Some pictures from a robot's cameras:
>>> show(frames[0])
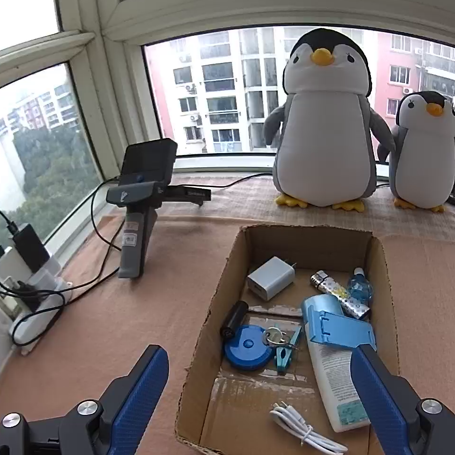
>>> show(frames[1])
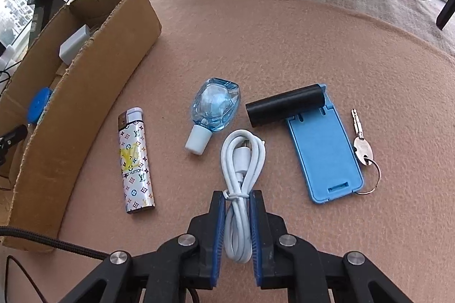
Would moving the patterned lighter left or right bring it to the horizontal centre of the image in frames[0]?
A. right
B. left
B
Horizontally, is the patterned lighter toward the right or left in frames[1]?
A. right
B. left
B
